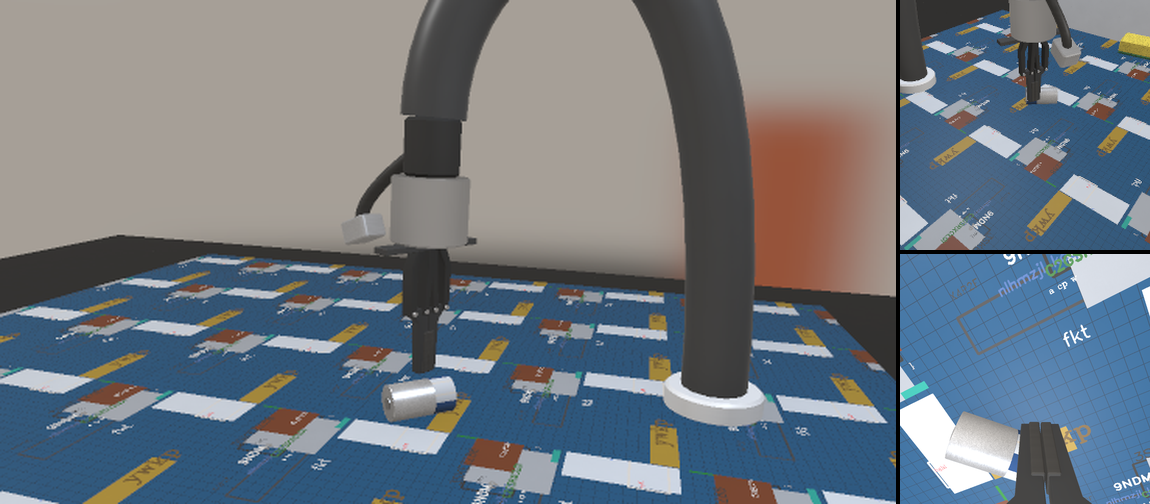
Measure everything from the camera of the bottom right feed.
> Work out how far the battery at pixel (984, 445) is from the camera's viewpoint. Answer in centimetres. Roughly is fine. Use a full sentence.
The battery at pixel (984, 445) is at a depth of 14 centimetres.
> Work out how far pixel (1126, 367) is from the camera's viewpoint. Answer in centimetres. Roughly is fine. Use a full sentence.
Pixel (1126, 367) is at a depth of 15 centimetres.
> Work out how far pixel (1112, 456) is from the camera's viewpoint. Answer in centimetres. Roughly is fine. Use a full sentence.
Pixel (1112, 456) is at a depth of 18 centimetres.
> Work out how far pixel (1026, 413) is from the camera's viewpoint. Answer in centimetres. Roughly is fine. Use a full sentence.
Pixel (1026, 413) is at a depth of 16 centimetres.
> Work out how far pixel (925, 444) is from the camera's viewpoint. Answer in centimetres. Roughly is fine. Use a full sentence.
Pixel (925, 444) is at a depth of 18 centimetres.
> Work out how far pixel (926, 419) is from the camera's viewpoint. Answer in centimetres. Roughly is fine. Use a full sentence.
Pixel (926, 419) is at a depth of 17 centimetres.
